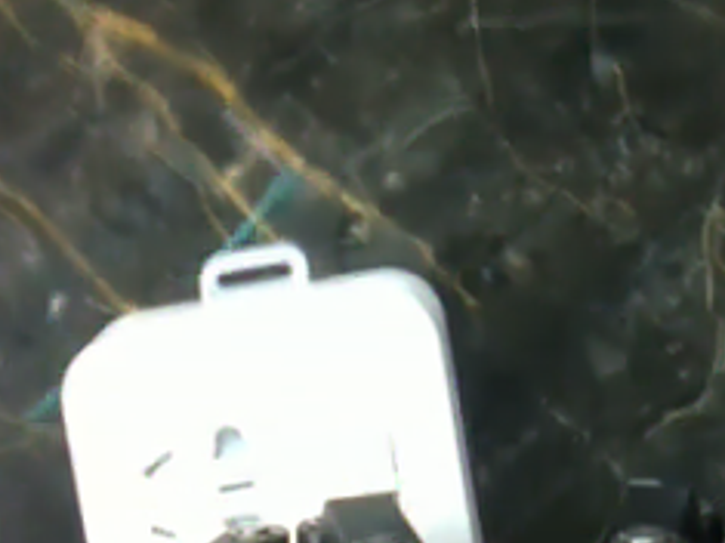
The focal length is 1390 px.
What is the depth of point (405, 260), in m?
0.287
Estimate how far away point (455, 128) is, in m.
0.285
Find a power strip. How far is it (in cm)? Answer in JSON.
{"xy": [269, 433], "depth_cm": 26.2}
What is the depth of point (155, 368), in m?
0.260
